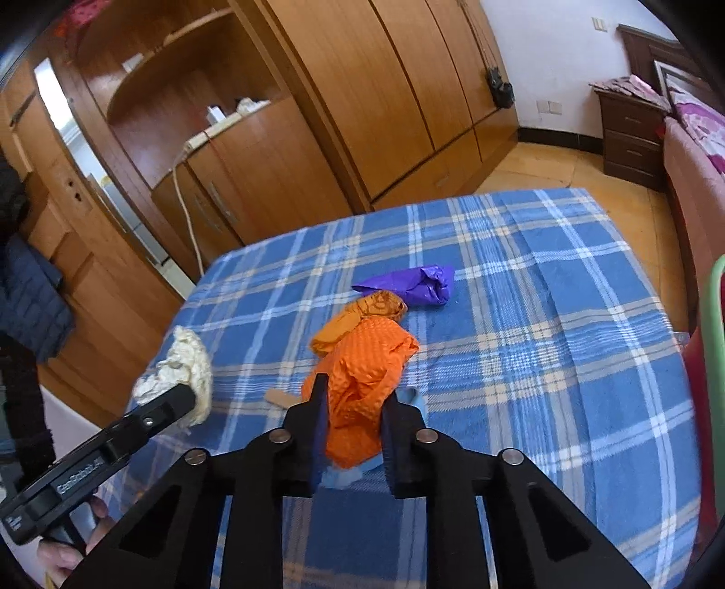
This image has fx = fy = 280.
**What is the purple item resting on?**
A blue plaid cloth

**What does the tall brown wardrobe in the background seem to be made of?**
Wood

**how far away is the spot at pixel 186,461 from the camera in this shot
A rough figure will do.**
61mm

**How far does the wooden stick seen at 280,397 lie from the point of view of this shot? A rough figure will do.**
190mm

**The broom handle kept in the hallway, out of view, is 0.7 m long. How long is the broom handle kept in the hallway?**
The broom handle is 0.7 m long.

**Quick one: the purple wrapper seen at 417,283 nearer the lens than the spot at pixel 269,438? (yes/no)**
no

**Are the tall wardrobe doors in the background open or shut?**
Shut

**Camera distance of the spot seen at 362,362? A rough figure will do.**
115mm

